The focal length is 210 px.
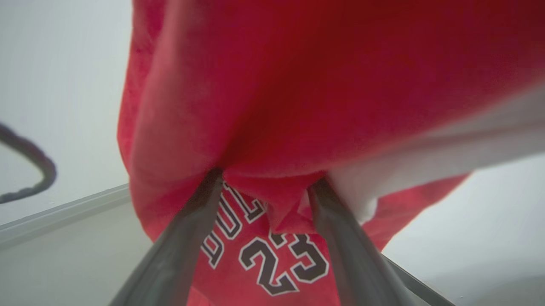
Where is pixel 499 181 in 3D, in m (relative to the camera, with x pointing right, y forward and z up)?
(0.451, 0.385, -0.028)

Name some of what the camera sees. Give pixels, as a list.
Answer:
- dark cable [49, 169]
- red clothing [323, 84]

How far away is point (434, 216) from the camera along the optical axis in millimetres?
491

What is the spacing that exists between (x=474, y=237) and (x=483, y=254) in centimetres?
4.3

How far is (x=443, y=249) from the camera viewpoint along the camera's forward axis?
0.495m

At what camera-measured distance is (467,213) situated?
1.447 ft

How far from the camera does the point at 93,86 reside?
0.420m

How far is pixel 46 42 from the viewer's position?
345 mm

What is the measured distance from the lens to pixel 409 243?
0.553 m

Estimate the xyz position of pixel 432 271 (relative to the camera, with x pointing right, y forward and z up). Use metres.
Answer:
(0.427, 0.529, -0.276)

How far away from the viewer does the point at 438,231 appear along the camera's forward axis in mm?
493

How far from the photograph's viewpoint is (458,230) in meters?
0.463
